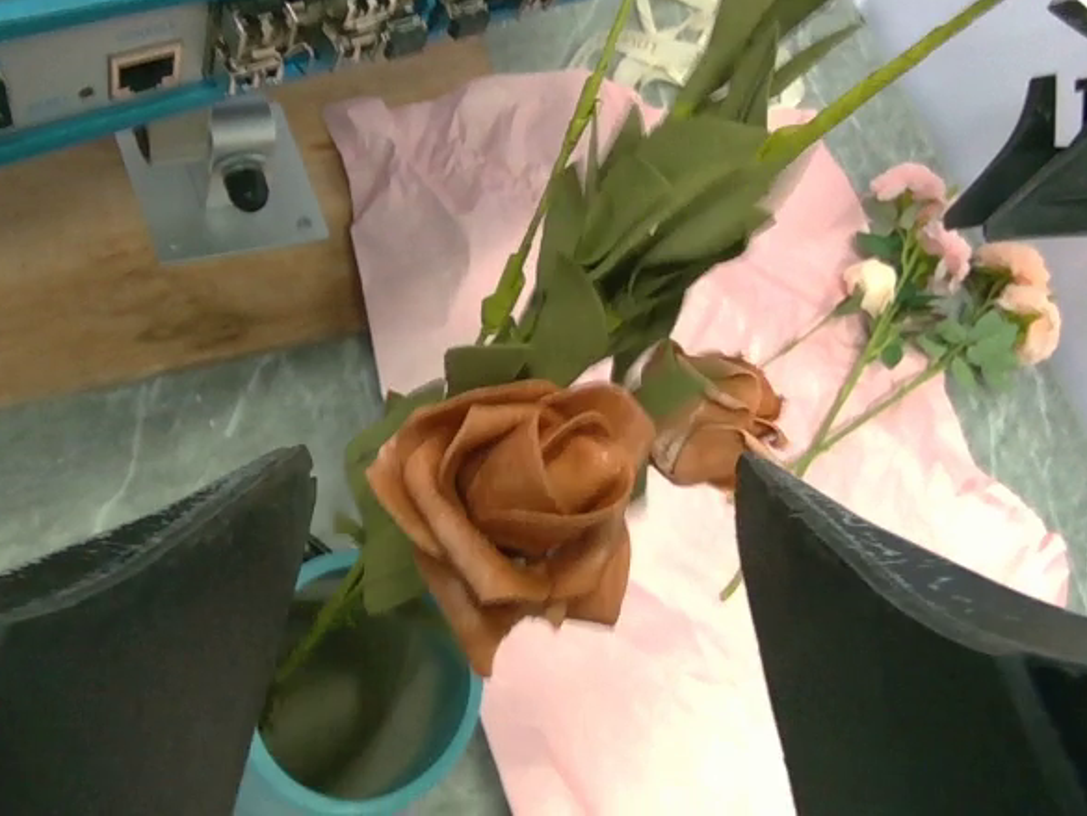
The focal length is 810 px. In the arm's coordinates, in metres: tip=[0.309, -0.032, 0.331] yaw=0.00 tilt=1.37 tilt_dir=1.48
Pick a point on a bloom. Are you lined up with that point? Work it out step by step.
Bloom: pixel (721, 426)
Where the gripper would land if lowered straight down: (520, 468)
Gap right in the image ≈ 0.068 m
Gap up in the image ≈ 0.031 m
Image right, in the arm's axes = (cos(yaw), sin(yaw)) = (cos(0.00), sin(0.00)) = (1.000, 0.000)
Image up, in the arm's axes = (-sin(yaw), cos(yaw)) = (0.000, 1.000)
Move = gap right · image right + gap up · image up = 0.068 · (1.000, 0.000) + 0.031 · (0.000, 1.000) = (0.068, 0.031) m
New position = tip + move = (0.309, -0.032) + (0.068, 0.031) = (0.377, -0.001) m
Length of the move = √(0.068² + 0.031²) = 0.075 m
Lined up (within 0.02 m)? 0.075 ≥ 0.02, so no
